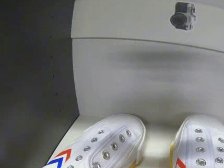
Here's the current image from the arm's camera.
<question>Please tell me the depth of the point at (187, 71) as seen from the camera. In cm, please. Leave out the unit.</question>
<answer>22.3</answer>
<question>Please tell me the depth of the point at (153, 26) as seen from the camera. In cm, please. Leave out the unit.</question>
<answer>21.4</answer>
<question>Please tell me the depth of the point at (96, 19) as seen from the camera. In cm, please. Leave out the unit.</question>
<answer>23.4</answer>
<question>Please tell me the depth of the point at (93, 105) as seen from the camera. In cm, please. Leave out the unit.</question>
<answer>29.9</answer>
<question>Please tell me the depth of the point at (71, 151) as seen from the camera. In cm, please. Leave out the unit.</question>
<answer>18.2</answer>
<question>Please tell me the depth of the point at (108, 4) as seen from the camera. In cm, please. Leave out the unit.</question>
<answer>22.1</answer>
